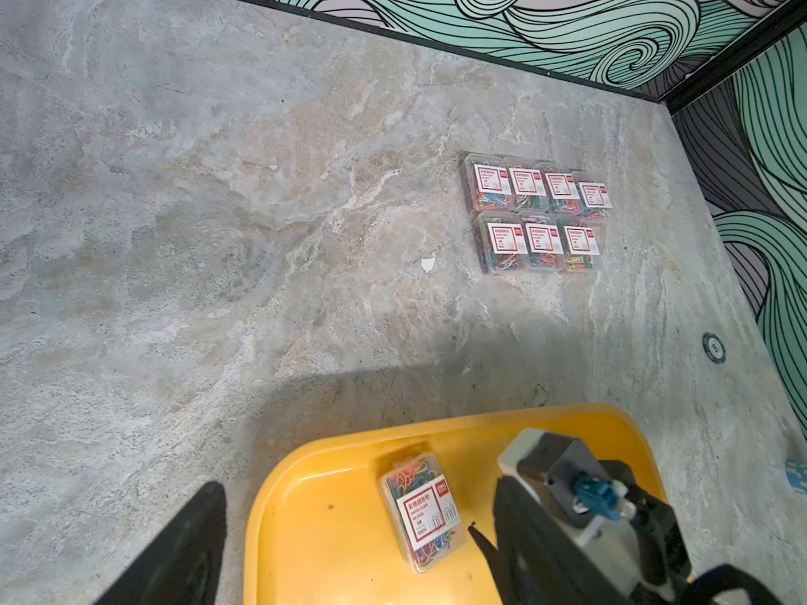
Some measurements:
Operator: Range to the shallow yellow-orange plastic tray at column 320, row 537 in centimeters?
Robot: 28.8 cm
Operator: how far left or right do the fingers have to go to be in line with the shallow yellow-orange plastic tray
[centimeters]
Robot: 3.1 cm to the left
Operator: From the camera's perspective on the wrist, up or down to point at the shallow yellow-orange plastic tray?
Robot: down
